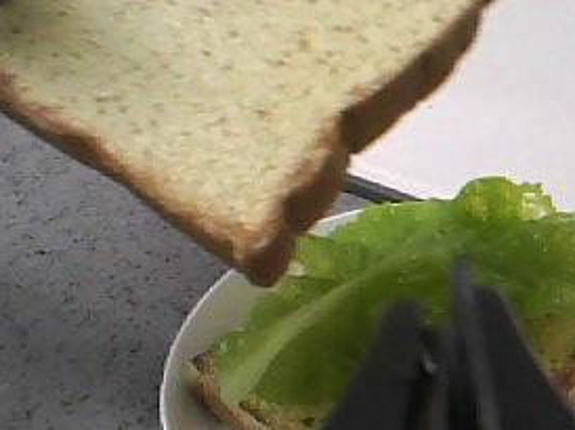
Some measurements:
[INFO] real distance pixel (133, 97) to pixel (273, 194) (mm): 49
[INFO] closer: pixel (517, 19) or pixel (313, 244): pixel (313, 244)
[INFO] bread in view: 1
